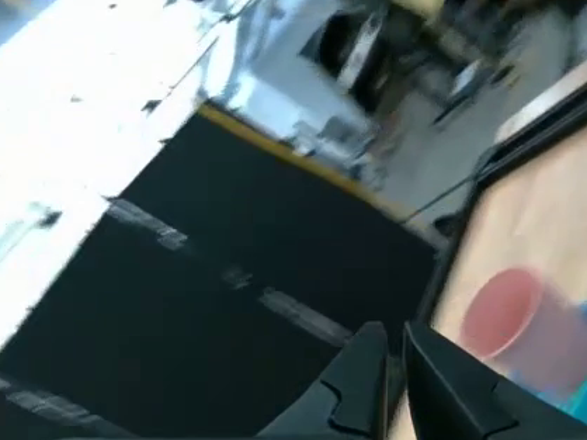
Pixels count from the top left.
1. Do I correct left or right to get aligned with the cup at pixel (511, 315)?
For the cup at pixel (511, 315), it's right.
2. How much does the wrist need to advance for the fingertips to be even with the cup at pixel (511, 315)?
Something like 21.4cm.
